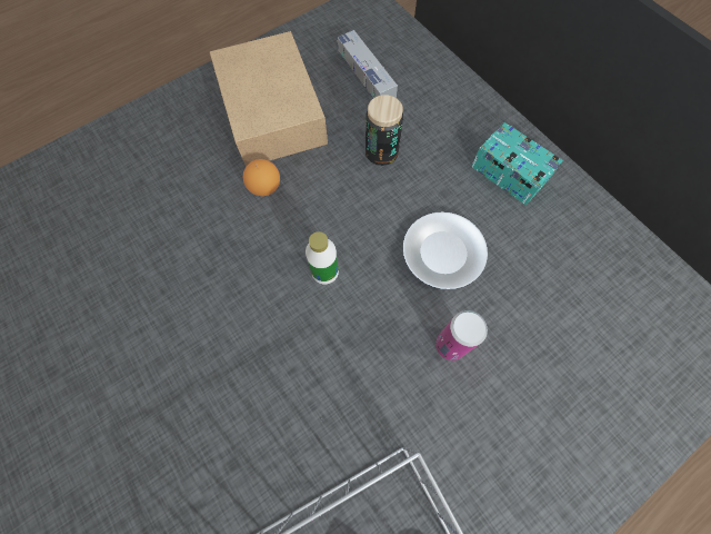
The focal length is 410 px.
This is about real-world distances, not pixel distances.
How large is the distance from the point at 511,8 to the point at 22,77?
247.4 centimetres

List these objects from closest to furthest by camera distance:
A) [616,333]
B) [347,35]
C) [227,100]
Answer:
[616,333] → [227,100] → [347,35]

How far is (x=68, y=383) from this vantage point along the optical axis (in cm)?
70.2

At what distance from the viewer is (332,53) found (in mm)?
972

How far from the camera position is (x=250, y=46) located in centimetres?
87.2

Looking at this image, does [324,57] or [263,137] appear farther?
[324,57]

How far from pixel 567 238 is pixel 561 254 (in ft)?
0.119

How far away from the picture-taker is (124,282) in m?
0.768

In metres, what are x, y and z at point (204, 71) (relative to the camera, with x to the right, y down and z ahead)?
(-0.348, -0.450, 0.956)

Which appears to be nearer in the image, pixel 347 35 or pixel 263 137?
pixel 263 137

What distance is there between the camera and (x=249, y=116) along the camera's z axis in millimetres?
804

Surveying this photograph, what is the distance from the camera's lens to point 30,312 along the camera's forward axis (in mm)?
749

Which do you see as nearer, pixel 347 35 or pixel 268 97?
pixel 268 97

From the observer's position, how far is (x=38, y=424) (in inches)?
26.71

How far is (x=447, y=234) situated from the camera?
79.3cm

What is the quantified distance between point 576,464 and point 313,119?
2.446ft

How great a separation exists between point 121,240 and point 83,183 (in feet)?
0.551

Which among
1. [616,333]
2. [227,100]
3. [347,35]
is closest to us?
[616,333]

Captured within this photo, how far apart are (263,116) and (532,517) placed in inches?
32.41

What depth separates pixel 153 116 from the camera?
910 mm

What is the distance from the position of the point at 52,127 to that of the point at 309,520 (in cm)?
237.3

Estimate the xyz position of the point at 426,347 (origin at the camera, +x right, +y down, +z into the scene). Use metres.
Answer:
(0.122, 0.140, 0.718)

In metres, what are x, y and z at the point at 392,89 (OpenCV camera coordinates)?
(0.080, -0.381, 0.891)
